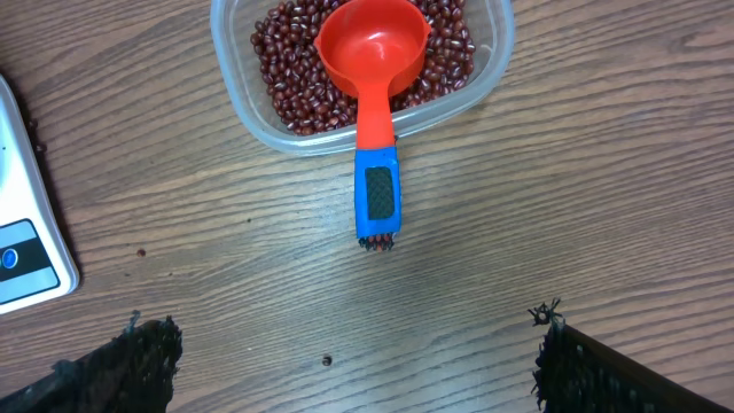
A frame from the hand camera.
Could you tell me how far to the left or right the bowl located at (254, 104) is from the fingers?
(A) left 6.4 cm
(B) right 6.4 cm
A
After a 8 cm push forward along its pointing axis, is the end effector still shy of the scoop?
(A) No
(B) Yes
B
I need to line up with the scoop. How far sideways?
right 0.5 cm
